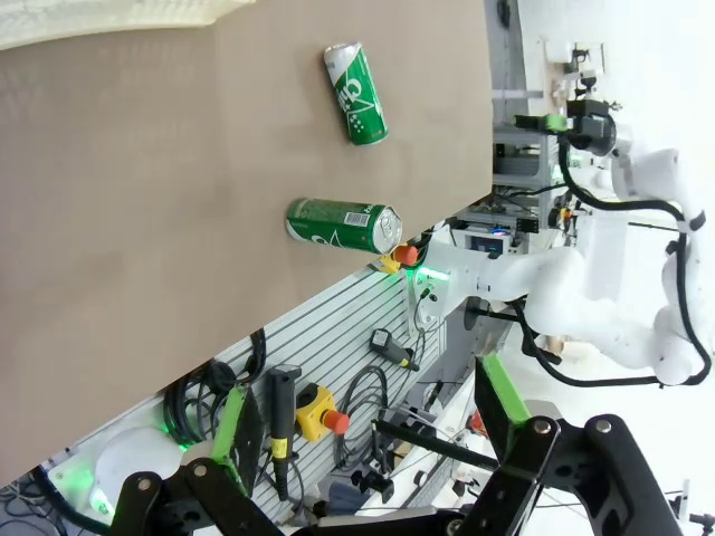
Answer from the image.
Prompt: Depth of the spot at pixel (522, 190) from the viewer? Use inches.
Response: It's 102.2 inches away.

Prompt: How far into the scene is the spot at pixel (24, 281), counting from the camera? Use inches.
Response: It's 9.8 inches away.

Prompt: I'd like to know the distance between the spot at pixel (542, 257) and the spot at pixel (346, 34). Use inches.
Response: It's about 25.0 inches.

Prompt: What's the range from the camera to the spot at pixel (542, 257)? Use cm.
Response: Approximately 85.5 centimeters.

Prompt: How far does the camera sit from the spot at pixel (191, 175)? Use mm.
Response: About 365 millimeters from the camera.

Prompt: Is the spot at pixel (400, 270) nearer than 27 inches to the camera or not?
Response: no

